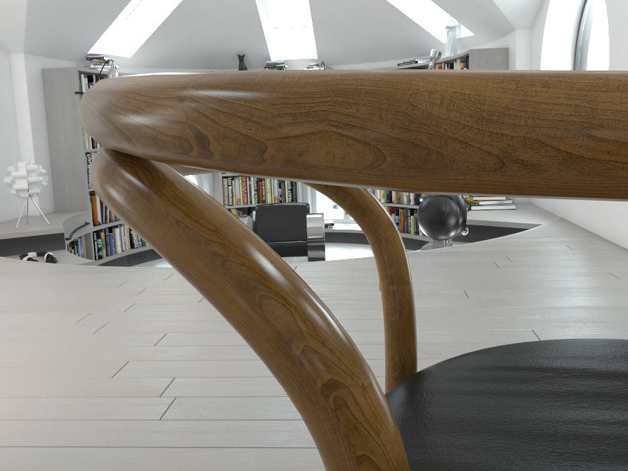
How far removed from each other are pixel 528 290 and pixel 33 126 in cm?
482

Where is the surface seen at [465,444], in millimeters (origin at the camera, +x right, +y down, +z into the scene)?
(99, 137, 406)

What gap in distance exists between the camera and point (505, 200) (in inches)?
196

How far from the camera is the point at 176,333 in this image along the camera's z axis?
2201mm

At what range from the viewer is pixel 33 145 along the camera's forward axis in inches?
223

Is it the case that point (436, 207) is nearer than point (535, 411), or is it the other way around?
point (535, 411)

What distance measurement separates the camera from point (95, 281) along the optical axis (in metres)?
3.05

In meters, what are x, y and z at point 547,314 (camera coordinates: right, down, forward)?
(0.85, 0.29, 2.23)

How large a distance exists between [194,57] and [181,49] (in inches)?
9.2

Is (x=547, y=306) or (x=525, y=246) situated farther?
(x=525, y=246)

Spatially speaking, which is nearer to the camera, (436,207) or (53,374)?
(53,374)

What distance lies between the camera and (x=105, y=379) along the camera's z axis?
5.97 ft

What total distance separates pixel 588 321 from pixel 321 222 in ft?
10.8

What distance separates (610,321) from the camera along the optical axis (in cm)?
213

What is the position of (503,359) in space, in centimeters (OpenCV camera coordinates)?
(17, 11, 55)

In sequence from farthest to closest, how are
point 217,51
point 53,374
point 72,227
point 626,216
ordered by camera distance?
point 217,51 → point 72,227 → point 626,216 → point 53,374

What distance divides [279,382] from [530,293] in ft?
8.08

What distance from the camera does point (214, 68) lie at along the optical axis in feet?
24.5

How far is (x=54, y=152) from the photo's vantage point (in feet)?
19.4

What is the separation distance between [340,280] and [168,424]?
144 cm

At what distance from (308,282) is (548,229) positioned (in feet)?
6.26

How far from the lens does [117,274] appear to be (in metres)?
3.18

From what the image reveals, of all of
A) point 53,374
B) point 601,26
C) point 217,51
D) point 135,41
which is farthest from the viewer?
point 601,26
